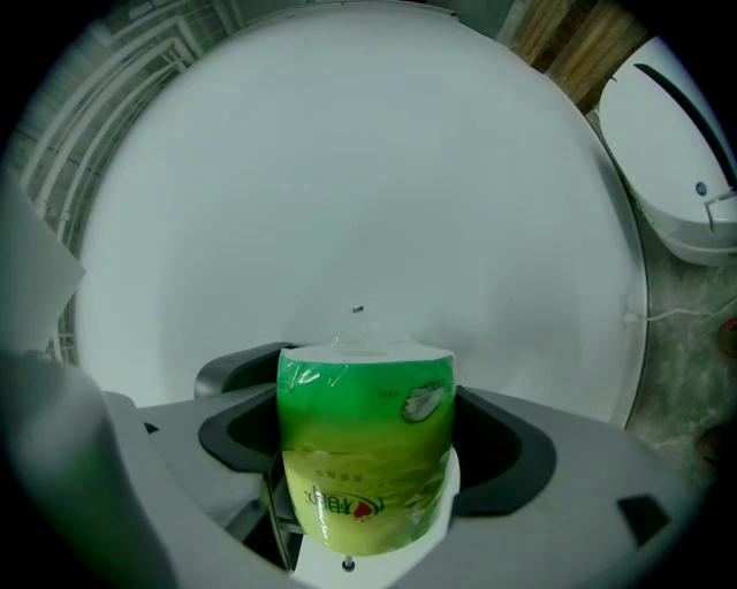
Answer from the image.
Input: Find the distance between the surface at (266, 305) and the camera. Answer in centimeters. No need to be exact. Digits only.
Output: 15
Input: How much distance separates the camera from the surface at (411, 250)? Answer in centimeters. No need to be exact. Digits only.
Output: 16
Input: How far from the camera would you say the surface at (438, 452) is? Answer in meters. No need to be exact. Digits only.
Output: 0.06
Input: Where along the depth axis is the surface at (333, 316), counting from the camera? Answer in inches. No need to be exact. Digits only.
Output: 6
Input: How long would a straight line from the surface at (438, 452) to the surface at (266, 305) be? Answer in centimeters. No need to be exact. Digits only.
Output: 17
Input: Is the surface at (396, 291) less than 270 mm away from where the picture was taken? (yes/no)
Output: yes
